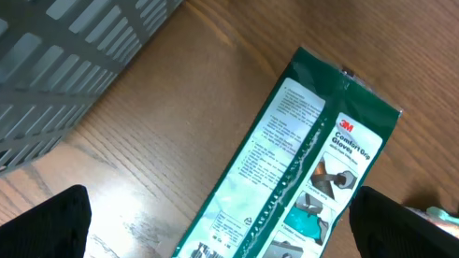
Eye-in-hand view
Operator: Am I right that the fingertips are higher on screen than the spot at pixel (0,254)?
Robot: Yes.
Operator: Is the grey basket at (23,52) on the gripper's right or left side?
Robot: Left.
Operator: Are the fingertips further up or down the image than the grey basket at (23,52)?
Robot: Down.
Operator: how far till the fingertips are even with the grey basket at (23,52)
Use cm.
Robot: 5.0 cm.
